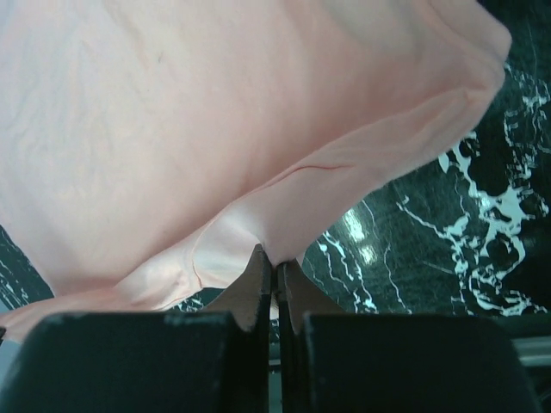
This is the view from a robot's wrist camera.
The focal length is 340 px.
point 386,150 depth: 207 millimeters
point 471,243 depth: 254 millimeters
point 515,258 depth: 246 millimeters
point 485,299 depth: 269 millimeters
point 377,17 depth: 215 millimeters
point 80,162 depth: 391 millimeters
